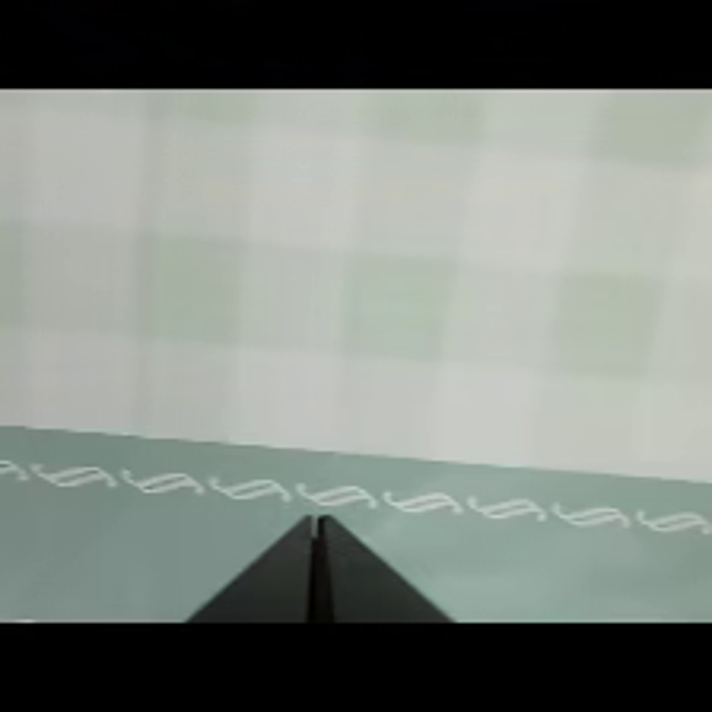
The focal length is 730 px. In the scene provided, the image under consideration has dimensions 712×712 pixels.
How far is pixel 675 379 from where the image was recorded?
0.977ft

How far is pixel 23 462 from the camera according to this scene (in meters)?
0.303

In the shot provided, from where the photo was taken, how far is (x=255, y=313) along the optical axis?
0.943 feet

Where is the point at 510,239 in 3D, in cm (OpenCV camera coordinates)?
(7.7, -6.0, 28.1)

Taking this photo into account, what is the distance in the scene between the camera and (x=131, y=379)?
0.294 metres

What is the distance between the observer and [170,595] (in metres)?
0.323

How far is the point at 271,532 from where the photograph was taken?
31.5cm

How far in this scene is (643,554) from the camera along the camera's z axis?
31.9 centimetres

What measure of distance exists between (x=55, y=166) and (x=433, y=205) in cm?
14.2

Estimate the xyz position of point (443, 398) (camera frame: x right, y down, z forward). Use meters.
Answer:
(0.055, 0.001, 0.298)

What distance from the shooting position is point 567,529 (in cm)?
31.6

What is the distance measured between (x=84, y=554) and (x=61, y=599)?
25mm

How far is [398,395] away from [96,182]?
0.143 metres

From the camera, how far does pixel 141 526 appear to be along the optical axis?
313mm

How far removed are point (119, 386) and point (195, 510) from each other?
0.204 ft

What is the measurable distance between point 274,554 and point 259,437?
0.456 feet

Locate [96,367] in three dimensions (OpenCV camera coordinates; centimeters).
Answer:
(-8.5, -1.1, 29.2)

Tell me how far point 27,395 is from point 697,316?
0.886 feet
